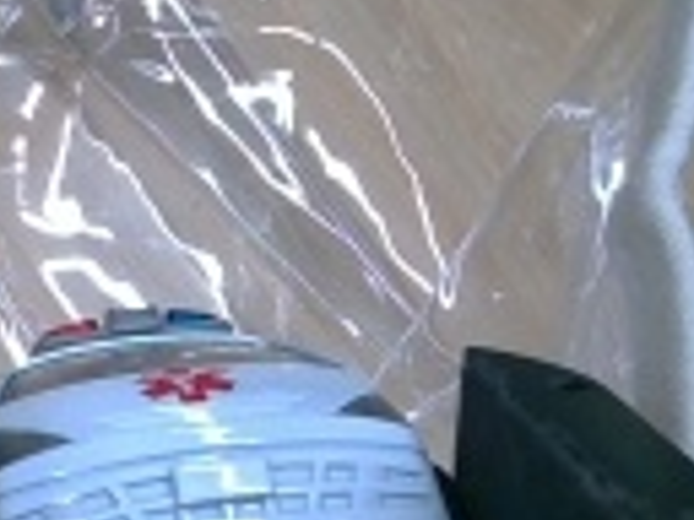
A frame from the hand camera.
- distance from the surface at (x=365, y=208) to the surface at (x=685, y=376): 9.2 in
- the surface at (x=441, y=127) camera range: 14.2 in
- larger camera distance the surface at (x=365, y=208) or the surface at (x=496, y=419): The surface at (x=365, y=208)
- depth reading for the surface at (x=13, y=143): 12.3 in
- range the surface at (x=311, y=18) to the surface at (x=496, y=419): 11.1 in
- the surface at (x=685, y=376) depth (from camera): 4.2 in
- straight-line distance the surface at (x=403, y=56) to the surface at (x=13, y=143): 4.8 in
